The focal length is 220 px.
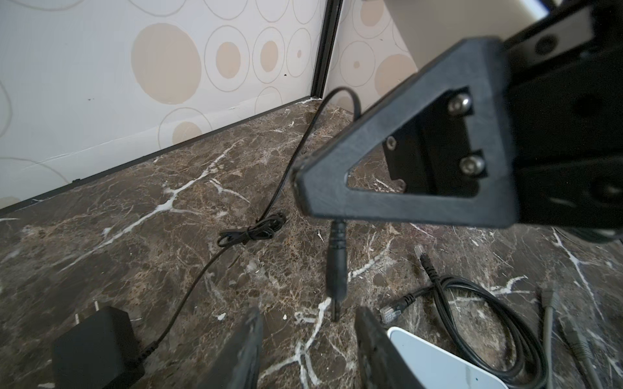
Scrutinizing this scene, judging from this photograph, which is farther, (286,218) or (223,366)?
(286,218)

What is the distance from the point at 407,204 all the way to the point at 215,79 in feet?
1.438

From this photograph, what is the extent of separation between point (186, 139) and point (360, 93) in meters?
0.478

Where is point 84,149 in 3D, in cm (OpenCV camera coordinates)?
(-29.9, -5.6, 29.1)

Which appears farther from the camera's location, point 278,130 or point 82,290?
point 278,130

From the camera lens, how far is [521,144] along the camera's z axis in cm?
8.0

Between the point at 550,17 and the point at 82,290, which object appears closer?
the point at 550,17

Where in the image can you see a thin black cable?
(282,183)

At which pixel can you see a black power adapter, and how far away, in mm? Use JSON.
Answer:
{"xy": [97, 344], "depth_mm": 150}

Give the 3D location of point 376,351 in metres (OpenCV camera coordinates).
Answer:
(0.021, 0.046, 0.068)

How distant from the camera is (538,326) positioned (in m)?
0.250

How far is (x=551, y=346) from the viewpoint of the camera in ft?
0.758

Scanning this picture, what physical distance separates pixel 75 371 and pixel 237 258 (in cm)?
12.8

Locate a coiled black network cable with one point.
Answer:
(488, 320)

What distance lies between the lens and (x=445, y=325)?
0.218 metres

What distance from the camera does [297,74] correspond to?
59.4 centimetres

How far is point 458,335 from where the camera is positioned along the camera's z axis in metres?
0.214

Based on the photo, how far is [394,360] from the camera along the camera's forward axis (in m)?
0.064

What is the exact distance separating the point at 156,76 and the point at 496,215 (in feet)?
1.379

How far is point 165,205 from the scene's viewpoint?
0.269 metres
